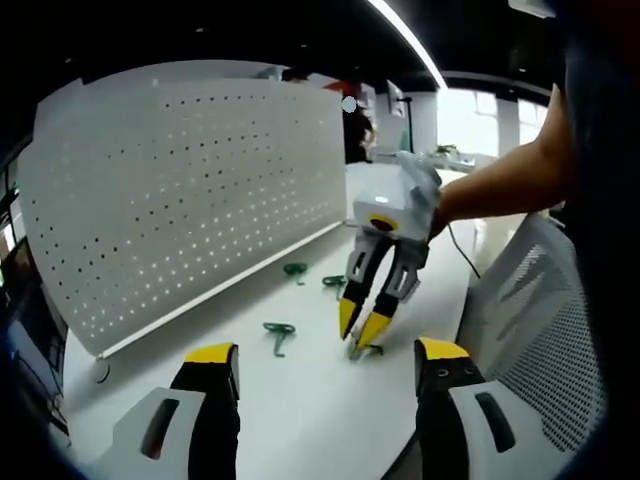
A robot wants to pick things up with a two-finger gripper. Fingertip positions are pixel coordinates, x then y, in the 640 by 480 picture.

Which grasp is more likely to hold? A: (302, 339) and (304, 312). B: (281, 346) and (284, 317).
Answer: B

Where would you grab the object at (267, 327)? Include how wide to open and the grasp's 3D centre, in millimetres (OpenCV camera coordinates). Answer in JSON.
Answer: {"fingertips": [[278, 344], [281, 318]], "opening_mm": 47, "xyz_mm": [-59, 117, 268]}

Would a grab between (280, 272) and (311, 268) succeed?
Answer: Yes

